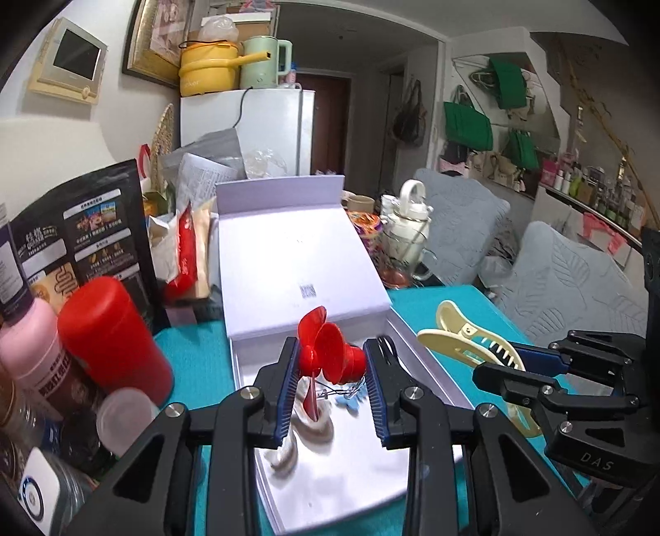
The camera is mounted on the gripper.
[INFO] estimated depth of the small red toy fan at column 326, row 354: 108 mm
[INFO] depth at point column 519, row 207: 1732 mm
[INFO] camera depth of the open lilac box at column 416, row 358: 301 mm
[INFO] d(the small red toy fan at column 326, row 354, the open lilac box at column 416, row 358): 235 mm
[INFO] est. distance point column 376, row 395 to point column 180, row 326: 356 mm
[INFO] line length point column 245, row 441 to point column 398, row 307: 393 mm
